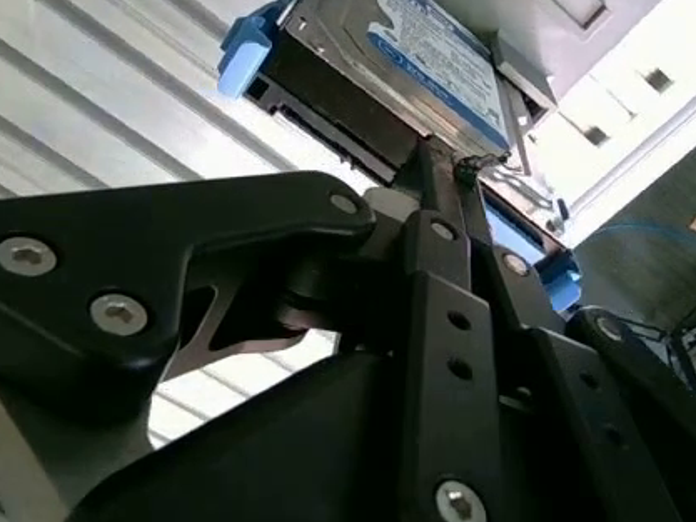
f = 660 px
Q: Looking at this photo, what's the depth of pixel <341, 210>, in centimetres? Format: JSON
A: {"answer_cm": 11}
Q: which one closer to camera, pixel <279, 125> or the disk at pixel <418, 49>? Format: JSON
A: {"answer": "disk at pixel <418, 49>"}
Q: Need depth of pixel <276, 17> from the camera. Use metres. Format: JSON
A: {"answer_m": 0.17}
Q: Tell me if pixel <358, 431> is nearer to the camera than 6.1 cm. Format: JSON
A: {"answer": false}
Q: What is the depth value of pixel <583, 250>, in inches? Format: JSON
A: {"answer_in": 51}
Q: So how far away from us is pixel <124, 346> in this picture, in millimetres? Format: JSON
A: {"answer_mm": 71}
